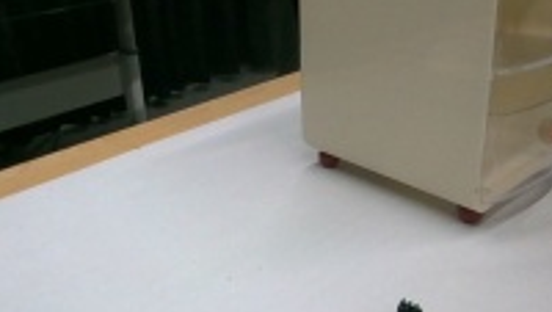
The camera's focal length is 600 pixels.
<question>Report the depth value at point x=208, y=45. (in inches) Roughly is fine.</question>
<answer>107 inches</answer>
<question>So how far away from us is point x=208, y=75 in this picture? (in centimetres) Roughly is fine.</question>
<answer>277 centimetres</answer>
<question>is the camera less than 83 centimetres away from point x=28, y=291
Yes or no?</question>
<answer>Yes</answer>
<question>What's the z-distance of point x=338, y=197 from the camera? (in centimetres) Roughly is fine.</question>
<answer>44 centimetres</answer>
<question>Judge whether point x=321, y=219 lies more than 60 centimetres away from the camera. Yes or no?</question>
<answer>No</answer>
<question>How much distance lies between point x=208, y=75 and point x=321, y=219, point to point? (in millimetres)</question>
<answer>2419 millimetres</answer>
